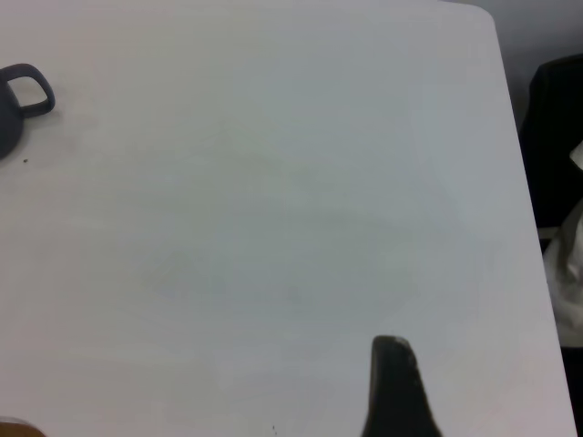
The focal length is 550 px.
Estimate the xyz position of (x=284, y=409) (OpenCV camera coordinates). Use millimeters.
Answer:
(-1, 146, 437)

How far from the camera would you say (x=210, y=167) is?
0.547m

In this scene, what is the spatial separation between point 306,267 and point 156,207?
0.499 feet

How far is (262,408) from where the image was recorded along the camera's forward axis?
0.436 metres

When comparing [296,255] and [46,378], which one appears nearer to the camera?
[46,378]

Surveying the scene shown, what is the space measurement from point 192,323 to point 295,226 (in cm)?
13.1

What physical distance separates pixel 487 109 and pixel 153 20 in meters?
0.391

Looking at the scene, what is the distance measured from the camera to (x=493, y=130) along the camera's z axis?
0.595m

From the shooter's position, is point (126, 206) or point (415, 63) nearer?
point (126, 206)

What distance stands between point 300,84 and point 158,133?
0.164 m

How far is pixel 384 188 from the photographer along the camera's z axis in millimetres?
548

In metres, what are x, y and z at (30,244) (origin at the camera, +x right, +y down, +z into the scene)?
(-0.226, 0.019, 0.493)

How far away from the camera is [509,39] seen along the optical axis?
29.46 inches

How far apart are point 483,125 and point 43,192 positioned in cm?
45.1

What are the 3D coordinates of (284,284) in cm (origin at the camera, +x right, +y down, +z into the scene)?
(-0.2, 5.4, 48.9)

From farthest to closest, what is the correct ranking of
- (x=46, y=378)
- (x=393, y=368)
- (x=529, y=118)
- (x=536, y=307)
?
(x=529, y=118) > (x=536, y=307) > (x=46, y=378) > (x=393, y=368)

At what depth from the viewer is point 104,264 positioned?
19.22 inches

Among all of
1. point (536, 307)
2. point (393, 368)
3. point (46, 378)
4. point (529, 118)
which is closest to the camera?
point (393, 368)

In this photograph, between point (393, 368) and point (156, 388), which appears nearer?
point (393, 368)

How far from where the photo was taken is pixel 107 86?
590 mm

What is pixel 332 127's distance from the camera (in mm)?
584

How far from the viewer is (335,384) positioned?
0.449 m

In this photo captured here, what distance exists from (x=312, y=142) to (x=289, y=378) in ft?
0.800
